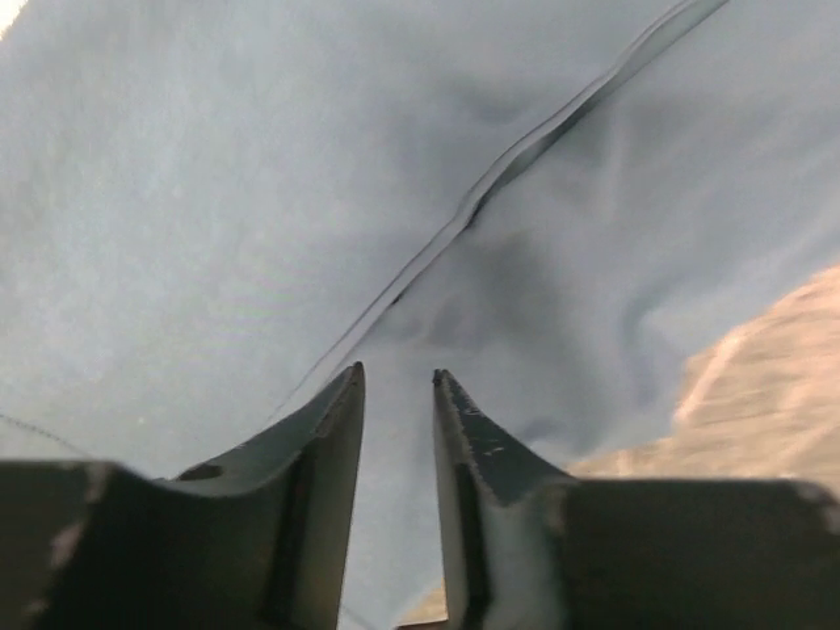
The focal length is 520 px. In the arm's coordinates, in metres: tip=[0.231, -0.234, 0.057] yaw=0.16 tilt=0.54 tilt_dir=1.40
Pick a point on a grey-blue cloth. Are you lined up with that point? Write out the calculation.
Grey-blue cloth: pixel (234, 176)
Going straight down, the gripper lands at: (379, 318)
Offset right in the image ≈ -0.046 m
Offset up in the image ≈ 0.052 m
Image right, in the arm's axes = (cos(yaw), sin(yaw)) = (cos(0.16), sin(0.16)) = (0.987, 0.159)
Image up, in the arm's axes = (-sin(yaw), cos(yaw)) = (-0.159, 0.987)
Move = offset right × image right + offset up × image up = -0.046 × (0.987, 0.159) + 0.052 × (-0.159, 0.987) = (-0.054, 0.044) m
Goal = tip + move = (0.231, -0.234) + (-0.054, 0.044) = (0.177, -0.190) m
Distance to move = √((-0.054)² + 0.044²) = 0.070 m
Lined up (within 0.02 m)? 0.070 ≥ 0.02, so no
